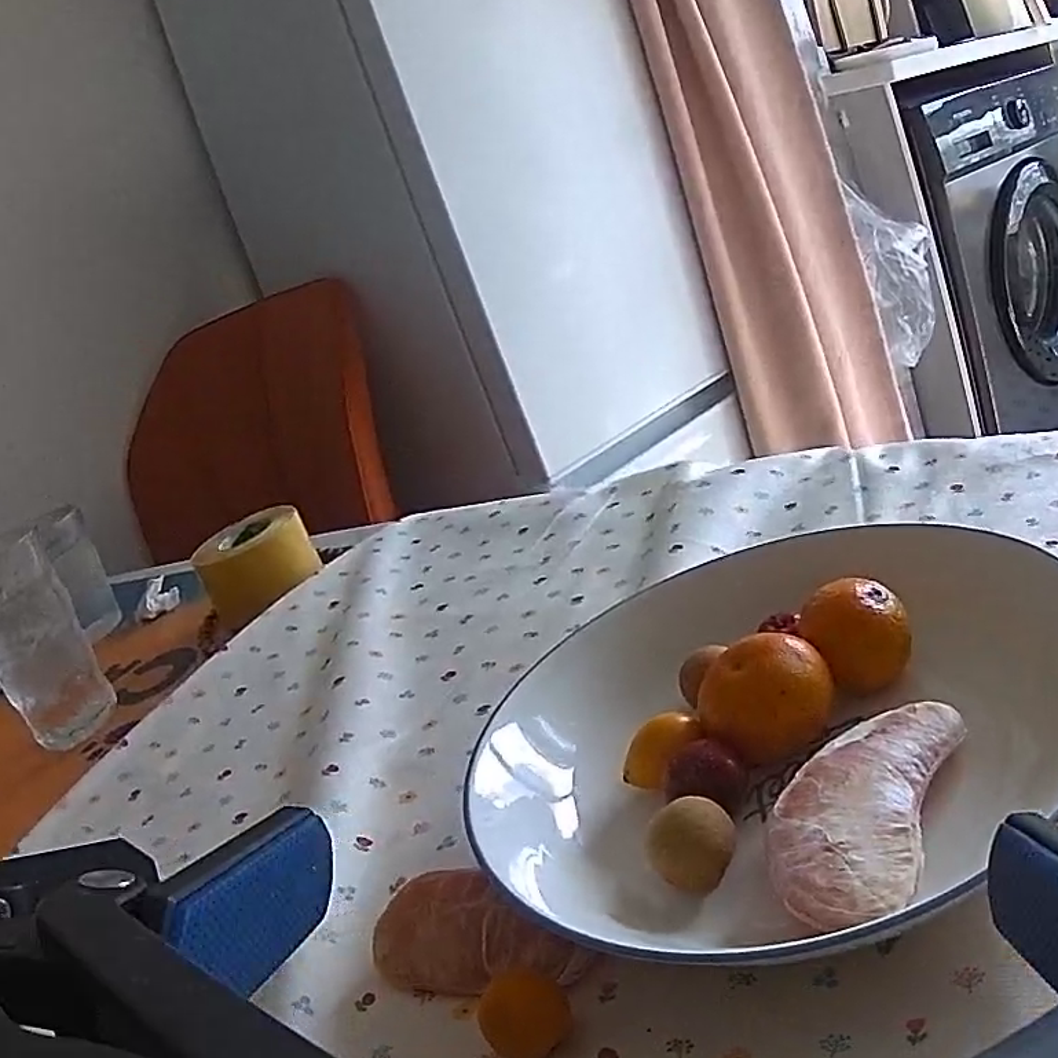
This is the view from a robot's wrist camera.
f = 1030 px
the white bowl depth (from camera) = 311 mm
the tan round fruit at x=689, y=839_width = 24 mm
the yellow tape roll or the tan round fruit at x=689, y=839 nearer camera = The tan round fruit
